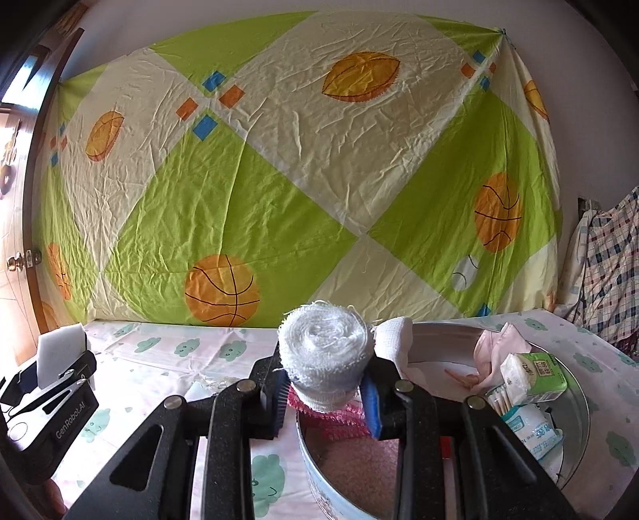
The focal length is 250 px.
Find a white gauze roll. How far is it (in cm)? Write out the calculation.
Pixel: (327, 343)
Edge pixels: (278, 335), (362, 373)
Span in the image = sqrt((362 - 278)**2 + (373 - 335)**2) = 92 px
Physical span ~ 3.4 cm
Distance = focal length * physical span / span in the image = 250 * 3.4 / 92 = 9.2 cm
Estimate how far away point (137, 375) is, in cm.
27.4
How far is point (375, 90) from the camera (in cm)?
32.8
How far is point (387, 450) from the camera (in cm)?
14.4
